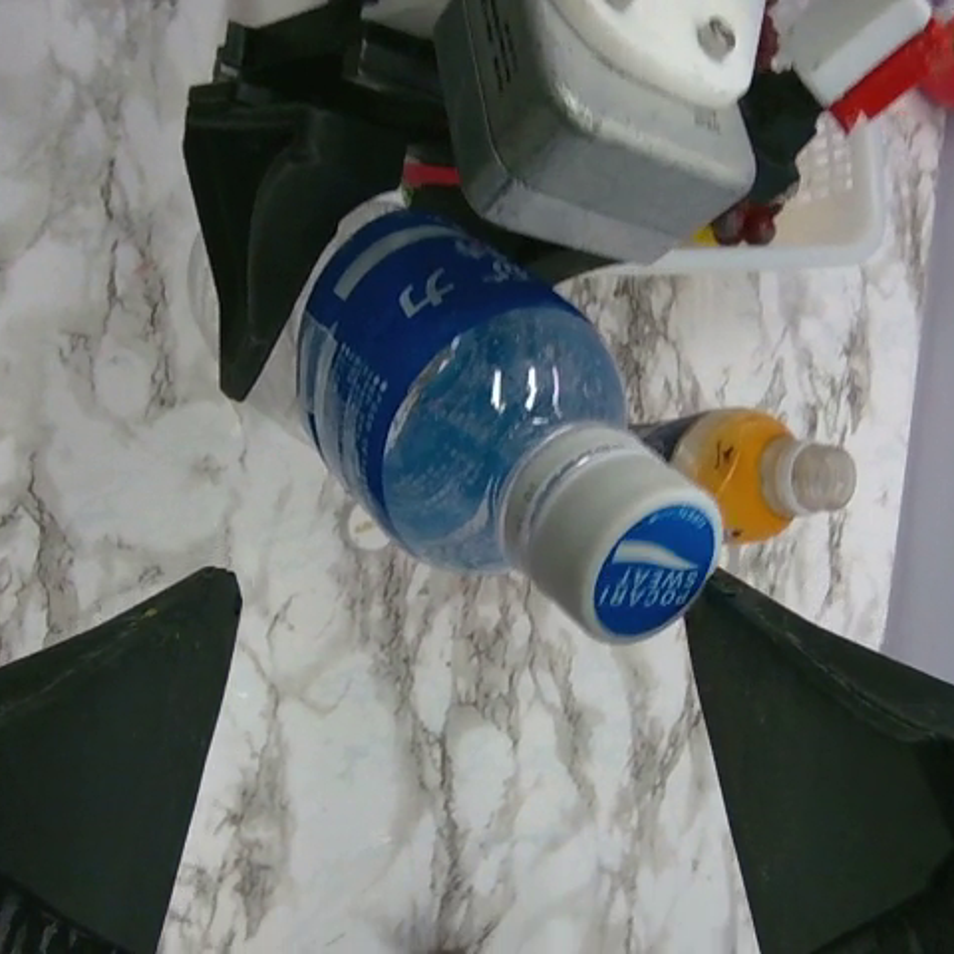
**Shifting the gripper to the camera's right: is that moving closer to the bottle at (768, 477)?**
Yes.

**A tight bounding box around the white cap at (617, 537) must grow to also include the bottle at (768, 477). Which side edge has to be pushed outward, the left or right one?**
Right.

